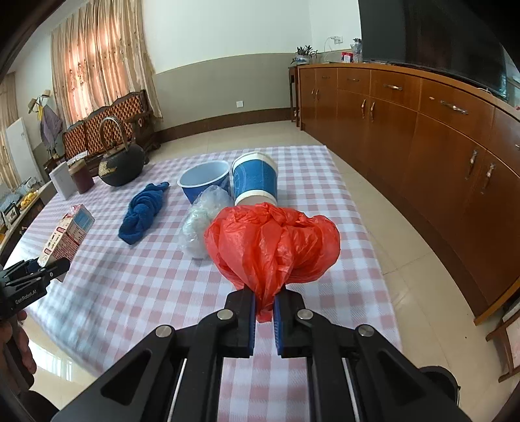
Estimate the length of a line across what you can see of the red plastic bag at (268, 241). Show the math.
True size ≈ 6.4 cm
Endpoints: (236, 205), (305, 282)
Size in pixels = √((305 - 236)² + (282 - 205)²) = 103 px
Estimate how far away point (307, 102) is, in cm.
168.9
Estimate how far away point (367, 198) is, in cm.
102.7
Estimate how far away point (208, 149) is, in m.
1.821
